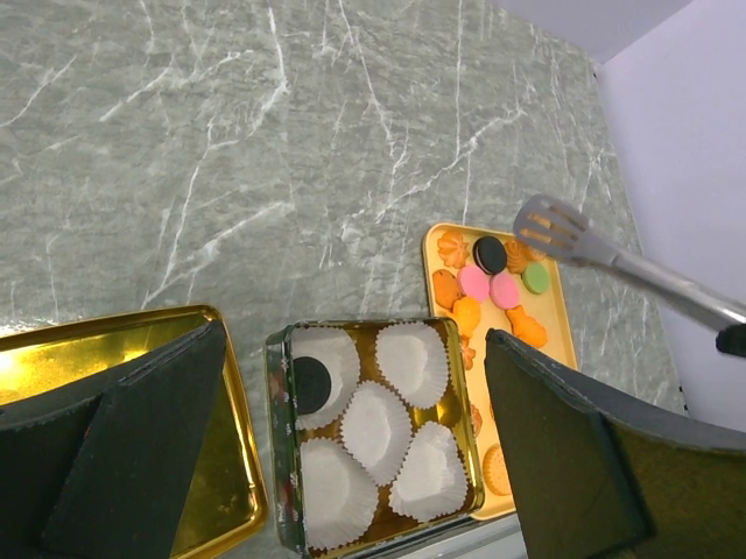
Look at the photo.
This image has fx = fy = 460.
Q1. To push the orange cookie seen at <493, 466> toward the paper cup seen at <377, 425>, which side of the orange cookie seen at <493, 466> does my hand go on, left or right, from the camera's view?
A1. Right.

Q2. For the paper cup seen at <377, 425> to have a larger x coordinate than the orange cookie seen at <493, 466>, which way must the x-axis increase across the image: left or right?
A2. Left.

